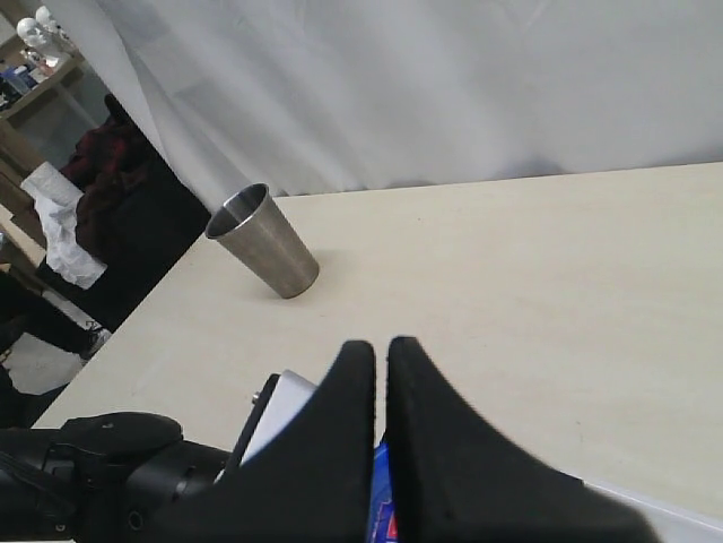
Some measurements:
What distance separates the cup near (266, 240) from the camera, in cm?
About 62.8 cm.
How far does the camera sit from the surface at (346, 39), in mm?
About 590 mm.
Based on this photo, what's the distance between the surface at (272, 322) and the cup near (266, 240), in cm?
About 10.2 cm.
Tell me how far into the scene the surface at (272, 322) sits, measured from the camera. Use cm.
About 66.0 cm.
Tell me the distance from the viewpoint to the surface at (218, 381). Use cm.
About 63.4 cm.
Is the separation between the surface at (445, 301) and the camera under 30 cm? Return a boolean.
False
